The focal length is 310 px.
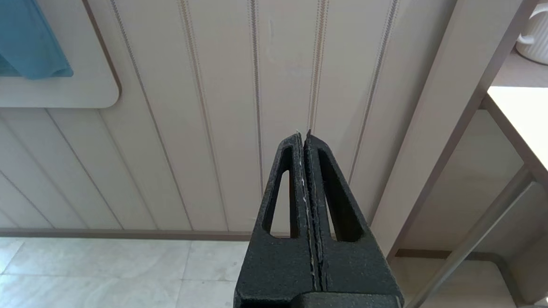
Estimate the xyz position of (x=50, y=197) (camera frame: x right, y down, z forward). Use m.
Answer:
(-0.678, 0.131, 0.931)

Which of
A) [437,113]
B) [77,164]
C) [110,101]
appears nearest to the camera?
[437,113]

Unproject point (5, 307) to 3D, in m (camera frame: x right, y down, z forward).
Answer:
(-0.826, 0.474, 0.948)

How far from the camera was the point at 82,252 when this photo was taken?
103.8 centimetres

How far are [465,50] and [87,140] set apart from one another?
81.5 centimetres

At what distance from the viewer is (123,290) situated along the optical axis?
3.136ft

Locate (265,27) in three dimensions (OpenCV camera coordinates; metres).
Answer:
(-0.015, -0.230, 0.556)

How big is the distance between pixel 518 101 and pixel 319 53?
32.5 centimetres

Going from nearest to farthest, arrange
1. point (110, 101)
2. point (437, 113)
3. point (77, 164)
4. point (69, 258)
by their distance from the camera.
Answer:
point (437, 113), point (110, 101), point (77, 164), point (69, 258)

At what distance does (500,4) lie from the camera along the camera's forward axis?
373 mm

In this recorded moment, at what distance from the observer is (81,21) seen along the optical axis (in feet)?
1.785

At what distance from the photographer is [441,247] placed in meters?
1.014

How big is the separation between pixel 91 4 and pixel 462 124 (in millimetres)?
645

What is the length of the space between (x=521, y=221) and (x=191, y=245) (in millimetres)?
1030

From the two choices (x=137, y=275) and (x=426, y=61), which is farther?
(x=137, y=275)

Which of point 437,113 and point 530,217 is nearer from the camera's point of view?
point 437,113

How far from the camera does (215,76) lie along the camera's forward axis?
628 millimetres

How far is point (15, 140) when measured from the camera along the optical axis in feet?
2.536

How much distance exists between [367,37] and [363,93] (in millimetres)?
119

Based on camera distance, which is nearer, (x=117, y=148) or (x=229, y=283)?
(x=117, y=148)

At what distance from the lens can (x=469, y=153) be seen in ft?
2.359

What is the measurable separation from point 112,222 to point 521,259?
4.281 ft

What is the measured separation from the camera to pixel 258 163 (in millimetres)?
800
